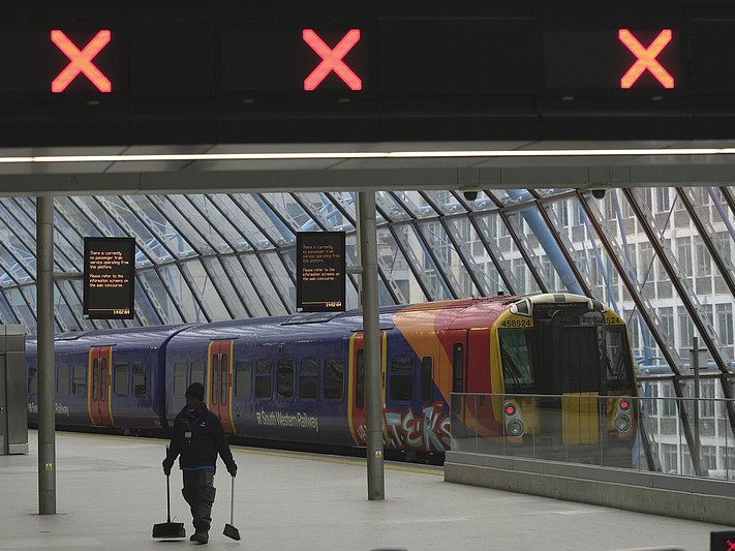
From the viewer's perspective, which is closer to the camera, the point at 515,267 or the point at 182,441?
the point at 182,441

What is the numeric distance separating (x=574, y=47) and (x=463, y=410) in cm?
1236

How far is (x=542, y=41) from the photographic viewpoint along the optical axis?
7.70m

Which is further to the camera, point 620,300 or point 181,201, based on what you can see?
point 181,201

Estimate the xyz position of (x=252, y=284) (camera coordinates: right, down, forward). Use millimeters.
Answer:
(-3164, 257, 38306)

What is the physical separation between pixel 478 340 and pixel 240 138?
14.2 metres

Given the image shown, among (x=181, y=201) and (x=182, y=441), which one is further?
(x=181, y=201)

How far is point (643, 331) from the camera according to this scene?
26116 millimetres

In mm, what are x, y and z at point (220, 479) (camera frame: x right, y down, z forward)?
(-2164, 3002, 20474)

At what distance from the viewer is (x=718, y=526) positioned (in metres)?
13.3

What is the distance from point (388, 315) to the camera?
2444 cm

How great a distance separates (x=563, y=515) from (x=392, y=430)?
8.81m

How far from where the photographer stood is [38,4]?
7.34 m

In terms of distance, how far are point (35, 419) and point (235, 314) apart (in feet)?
21.0

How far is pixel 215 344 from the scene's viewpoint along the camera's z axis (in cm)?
3005

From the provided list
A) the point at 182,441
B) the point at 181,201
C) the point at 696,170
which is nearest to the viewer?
the point at 696,170

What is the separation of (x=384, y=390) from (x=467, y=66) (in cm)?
1626

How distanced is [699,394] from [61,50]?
17488 mm

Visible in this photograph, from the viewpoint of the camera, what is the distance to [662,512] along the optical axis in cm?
1441

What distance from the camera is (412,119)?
7.74m

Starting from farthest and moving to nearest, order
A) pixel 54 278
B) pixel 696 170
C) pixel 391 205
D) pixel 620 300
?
pixel 391 205
pixel 620 300
pixel 54 278
pixel 696 170

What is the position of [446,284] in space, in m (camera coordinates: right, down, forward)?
(1.75, 0.21, 30.96)

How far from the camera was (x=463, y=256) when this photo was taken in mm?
29795
